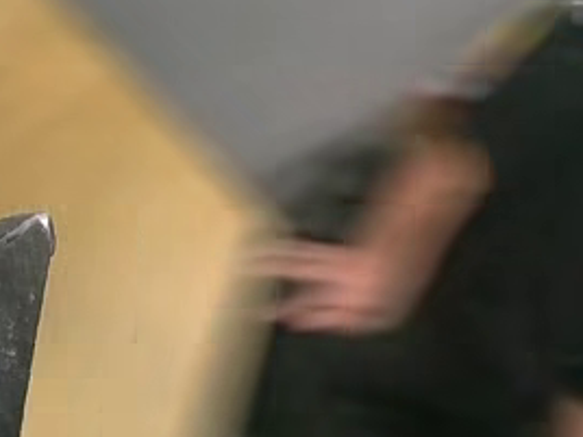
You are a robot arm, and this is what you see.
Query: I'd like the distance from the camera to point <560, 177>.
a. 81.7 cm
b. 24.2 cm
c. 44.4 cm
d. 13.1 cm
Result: a.
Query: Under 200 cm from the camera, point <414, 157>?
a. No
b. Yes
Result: b.
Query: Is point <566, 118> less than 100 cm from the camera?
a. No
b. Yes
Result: b.
